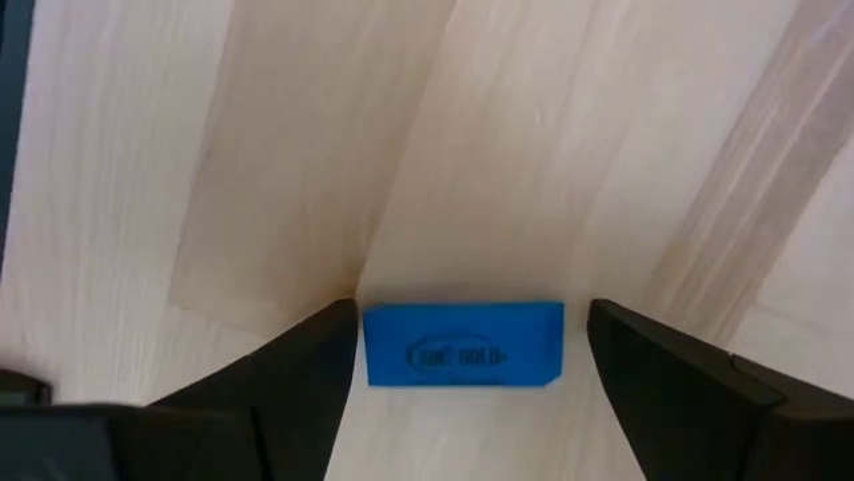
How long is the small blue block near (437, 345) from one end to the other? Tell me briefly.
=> 49 millimetres.
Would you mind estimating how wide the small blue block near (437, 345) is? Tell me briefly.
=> Just about 21 millimetres.
